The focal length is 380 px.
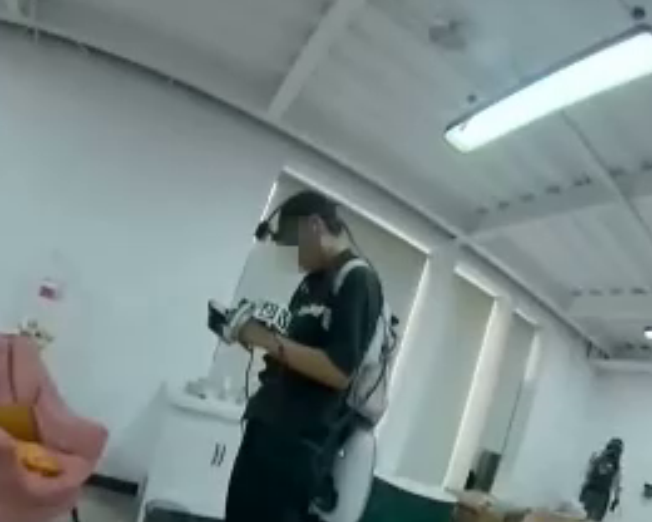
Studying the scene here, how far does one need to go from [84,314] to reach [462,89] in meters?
2.675

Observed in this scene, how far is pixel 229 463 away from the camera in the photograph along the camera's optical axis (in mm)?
1925

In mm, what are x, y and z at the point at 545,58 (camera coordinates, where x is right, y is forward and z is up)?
(1080, 1776, 1102)

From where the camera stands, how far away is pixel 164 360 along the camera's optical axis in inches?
92.28

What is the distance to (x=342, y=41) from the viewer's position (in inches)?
87.37

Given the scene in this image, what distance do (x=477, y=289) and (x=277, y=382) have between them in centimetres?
322.8

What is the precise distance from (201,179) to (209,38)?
948 mm

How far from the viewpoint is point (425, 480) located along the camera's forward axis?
126.03 inches

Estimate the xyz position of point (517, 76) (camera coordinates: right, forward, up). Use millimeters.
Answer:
(1007, 1946, 1060)

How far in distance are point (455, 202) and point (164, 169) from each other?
236.5 cm

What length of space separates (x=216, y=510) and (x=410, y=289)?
2.478 meters

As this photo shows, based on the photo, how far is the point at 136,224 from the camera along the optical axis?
2447 mm

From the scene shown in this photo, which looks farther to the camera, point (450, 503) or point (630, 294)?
point (630, 294)

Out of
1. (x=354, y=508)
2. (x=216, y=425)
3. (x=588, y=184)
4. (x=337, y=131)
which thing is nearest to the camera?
(x=354, y=508)

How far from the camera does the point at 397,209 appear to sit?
3.453 metres

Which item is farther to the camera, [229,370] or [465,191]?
[465,191]

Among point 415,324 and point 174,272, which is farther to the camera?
point 415,324

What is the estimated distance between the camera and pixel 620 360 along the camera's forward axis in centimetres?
403.4

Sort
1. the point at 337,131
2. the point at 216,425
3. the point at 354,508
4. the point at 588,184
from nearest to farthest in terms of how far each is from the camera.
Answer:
the point at 354,508
the point at 216,425
the point at 588,184
the point at 337,131

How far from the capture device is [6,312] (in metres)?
1.988

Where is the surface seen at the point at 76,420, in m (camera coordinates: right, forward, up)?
(-1.180, 1.475, -0.665)

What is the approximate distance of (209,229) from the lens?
2.654 meters

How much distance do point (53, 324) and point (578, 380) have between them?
5.492m
